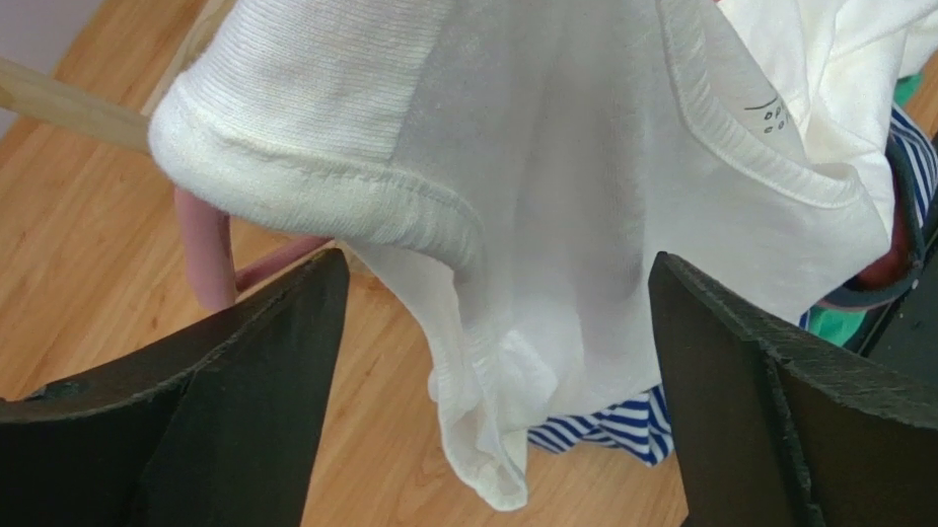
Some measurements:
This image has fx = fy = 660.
1. If air were blown at the striped cloth seen at <630, 426> from the photo's middle outward, which way would the striped cloth seen at <630, 426> be pushed, right or left?
right
2. If the arm reached for the image centre instead of the white garment seen at <846, 15>, which way would it be off from the white garment seen at <846, 15>, right or left?
left
